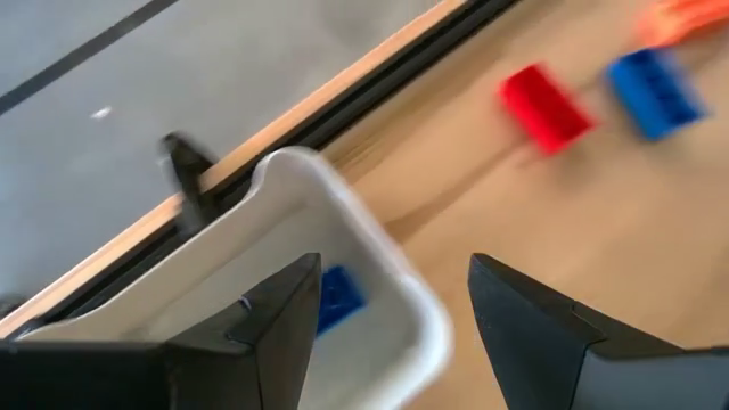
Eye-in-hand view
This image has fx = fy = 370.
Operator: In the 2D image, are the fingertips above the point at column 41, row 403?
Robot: yes
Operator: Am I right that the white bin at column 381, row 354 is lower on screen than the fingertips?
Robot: yes
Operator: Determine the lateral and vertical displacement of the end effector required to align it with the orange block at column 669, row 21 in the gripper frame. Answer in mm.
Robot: right by 219 millimetres, up by 95 millimetres
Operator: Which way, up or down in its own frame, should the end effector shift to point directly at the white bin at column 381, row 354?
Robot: down
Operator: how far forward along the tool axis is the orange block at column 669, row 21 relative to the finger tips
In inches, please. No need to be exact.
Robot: 8 inches
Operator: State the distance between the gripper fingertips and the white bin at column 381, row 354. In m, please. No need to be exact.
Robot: 0.15 metres
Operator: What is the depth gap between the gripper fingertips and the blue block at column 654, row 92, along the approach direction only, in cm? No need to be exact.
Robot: 18 centimetres
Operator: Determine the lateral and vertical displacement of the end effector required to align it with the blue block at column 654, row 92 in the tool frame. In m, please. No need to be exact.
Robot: right by 0.19 metres, up by 0.04 metres
